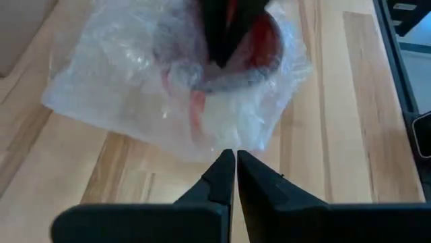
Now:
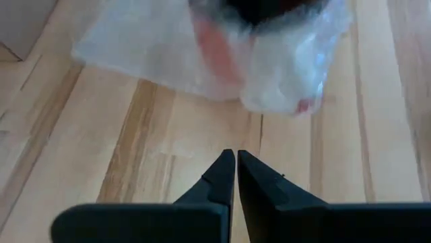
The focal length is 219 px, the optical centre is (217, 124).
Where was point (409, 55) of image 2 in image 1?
[364, 85]
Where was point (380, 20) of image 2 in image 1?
[341, 54]
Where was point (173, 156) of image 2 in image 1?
[152, 174]
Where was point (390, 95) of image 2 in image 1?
[348, 120]
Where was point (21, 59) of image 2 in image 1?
[2, 76]
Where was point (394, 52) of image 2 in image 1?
[352, 82]
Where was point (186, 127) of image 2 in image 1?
[165, 145]
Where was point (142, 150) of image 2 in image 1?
[122, 168]
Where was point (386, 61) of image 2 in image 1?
[346, 89]
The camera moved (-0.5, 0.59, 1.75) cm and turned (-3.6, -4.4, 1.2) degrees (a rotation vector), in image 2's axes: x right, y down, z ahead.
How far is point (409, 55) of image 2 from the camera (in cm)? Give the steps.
Same point in image 1: (364, 85)
Lens distortion: small
Without the rotation = (364, 85) rotated by (3.6, 4.4, -1.2) degrees = (391, 64)
Parallax in x = 391 − 409 = -18 px
Pixels from centre = 391 − 217 = 174 px
Depth = (focal length × move right − pixels from centre × move ahead) ÷ parallax = (219 × (-0.5) − 174 × 1.75) ÷ (-18) = (-109.5 − 304.5) ÷ (-18) = -414 ÷ (-18) = 23.0 cm
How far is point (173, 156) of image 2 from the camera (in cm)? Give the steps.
Same point in image 1: (152, 174)
Lens distortion: small
Without the rotation = (152, 174) rotated by (3.6, 4.4, -1.2) degrees = (171, 160)
Parallax in y = 160 − 156 = 4 px, too small to triangulate
Estimated depth ≈ 19.8 cm
